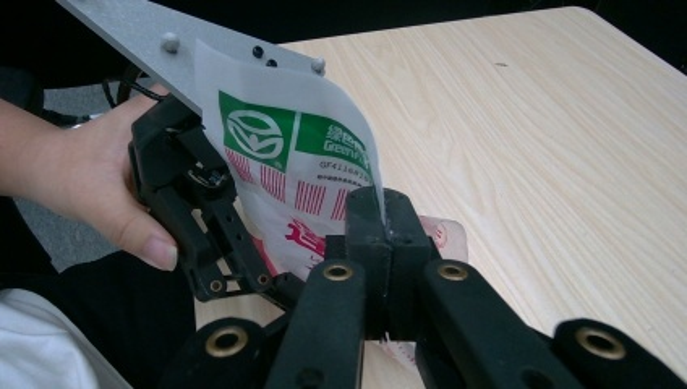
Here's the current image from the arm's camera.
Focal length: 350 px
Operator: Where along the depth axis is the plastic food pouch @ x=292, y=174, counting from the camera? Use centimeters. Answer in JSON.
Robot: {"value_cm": 11.2}
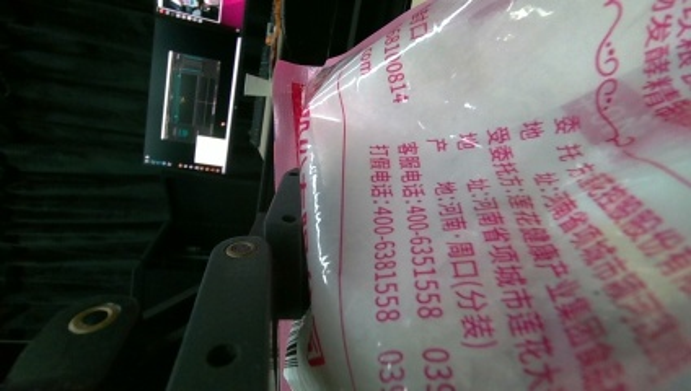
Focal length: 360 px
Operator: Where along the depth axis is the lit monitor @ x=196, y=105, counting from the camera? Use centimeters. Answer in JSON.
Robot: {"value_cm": 140.8}
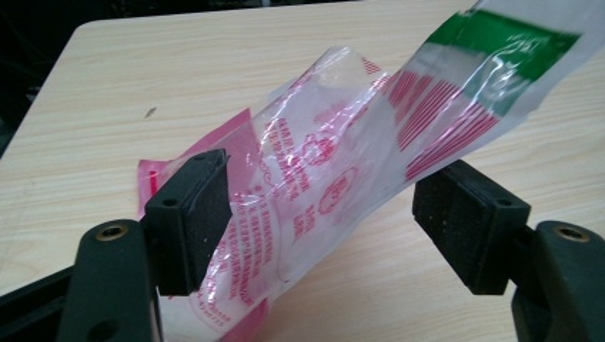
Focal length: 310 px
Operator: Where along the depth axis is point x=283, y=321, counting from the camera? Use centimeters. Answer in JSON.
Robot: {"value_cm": 16.9}
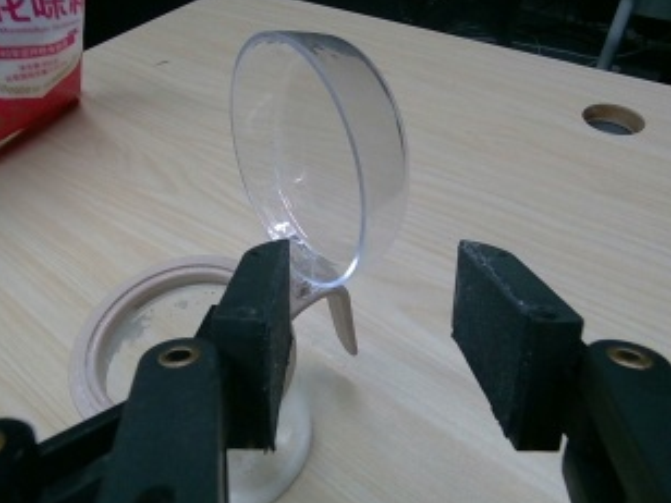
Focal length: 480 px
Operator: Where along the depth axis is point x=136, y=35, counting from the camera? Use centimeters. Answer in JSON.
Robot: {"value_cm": 57.4}
